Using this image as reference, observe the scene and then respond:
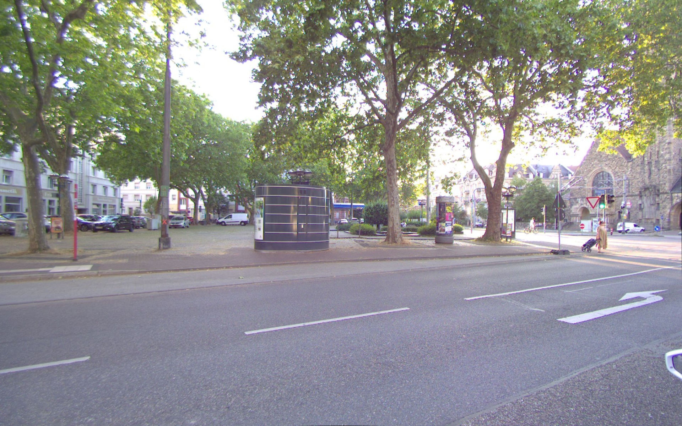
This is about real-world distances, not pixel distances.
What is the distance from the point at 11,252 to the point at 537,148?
3155 centimetres

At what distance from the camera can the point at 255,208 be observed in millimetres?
14726

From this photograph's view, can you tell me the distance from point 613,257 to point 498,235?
926 centimetres

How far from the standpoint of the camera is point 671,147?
60527 millimetres

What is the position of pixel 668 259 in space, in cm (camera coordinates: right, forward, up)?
(1243, 1338, -162)

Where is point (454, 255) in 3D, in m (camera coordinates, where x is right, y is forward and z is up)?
(4.91, 15.54, -1.70)

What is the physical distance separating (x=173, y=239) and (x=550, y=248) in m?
19.5

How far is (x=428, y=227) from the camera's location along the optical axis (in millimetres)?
27438

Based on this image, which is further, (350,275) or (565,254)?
(565,254)

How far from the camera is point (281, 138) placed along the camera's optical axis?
22046 millimetres

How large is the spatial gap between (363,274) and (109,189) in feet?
236

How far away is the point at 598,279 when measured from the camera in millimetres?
8975

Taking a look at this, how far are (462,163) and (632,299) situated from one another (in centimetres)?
2662

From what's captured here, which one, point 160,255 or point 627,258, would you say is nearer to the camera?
point 160,255

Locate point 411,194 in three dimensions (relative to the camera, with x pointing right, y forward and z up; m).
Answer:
(11.74, 60.91, 3.57)

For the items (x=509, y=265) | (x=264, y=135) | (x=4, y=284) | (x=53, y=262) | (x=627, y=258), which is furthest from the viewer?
(x=264, y=135)

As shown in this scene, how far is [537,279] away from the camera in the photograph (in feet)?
29.2

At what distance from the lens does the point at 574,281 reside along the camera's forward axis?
875cm

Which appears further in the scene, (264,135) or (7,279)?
(264,135)

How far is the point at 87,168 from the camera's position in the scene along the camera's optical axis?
2324 inches

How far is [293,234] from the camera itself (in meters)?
14.6

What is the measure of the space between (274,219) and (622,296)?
1134cm

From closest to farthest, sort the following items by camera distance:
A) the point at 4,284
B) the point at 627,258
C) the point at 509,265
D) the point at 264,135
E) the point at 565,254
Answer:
the point at 4,284 → the point at 509,265 → the point at 627,258 → the point at 565,254 → the point at 264,135
